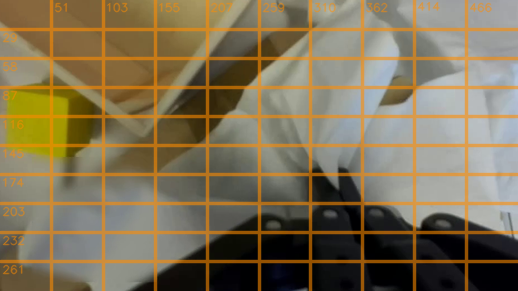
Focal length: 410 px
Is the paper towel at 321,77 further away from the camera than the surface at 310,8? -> no
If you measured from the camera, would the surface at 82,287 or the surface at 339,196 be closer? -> the surface at 339,196
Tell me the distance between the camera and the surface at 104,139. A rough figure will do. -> 224 mm
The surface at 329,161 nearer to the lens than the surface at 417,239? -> no
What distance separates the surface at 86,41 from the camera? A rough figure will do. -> 191 mm
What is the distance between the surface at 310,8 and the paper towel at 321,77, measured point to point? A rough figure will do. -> 45 mm
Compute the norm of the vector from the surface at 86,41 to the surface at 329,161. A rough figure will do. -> 126 mm
